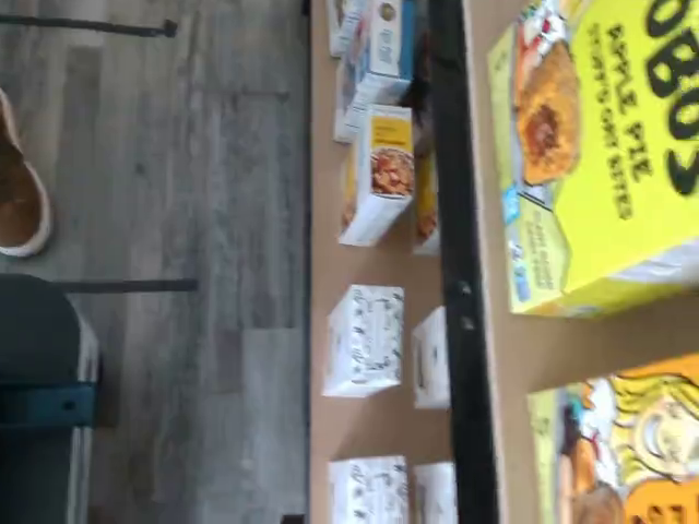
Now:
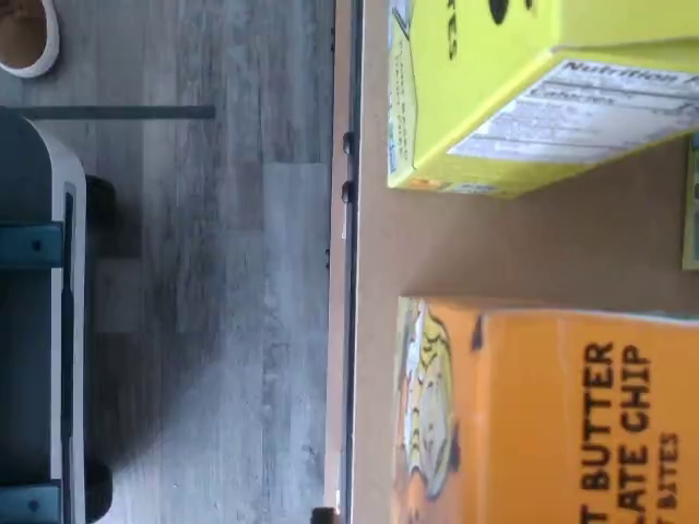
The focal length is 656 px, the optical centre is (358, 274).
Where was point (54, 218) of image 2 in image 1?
[80, 380]
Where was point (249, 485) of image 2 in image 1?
out of view
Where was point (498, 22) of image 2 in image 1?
[686, 196]
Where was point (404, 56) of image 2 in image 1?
[543, 220]
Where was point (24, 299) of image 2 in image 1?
[46, 459]
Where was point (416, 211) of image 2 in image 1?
[532, 331]
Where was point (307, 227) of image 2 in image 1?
[283, 390]
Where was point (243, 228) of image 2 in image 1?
[221, 392]
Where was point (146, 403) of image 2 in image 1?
out of view
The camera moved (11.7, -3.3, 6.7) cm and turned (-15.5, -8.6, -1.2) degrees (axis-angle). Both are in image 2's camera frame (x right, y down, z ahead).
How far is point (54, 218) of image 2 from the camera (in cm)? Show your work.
In image 1: (80, 380)
Lens distortion: small
With the camera's turn undone = (80, 380) rotated by (15.5, 8.6, 1.2) degrees = (191, 196)
Shift in x = 191 - 54 = 137 px
Pixels from centre = 191 - 358 = -167 px
Depth = (focal length · move right - pixels from centre · move ahead) / shift = (656 · 11.7 - (-167) · 6.7) / 137 = (7675.2 - (-1118.9)) / 137 = 8794.1 / 137 = 64.2 cm
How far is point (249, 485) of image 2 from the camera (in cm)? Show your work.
In image 1: out of view, so can't triangulate
Estimated depth ≈ 96.8 cm
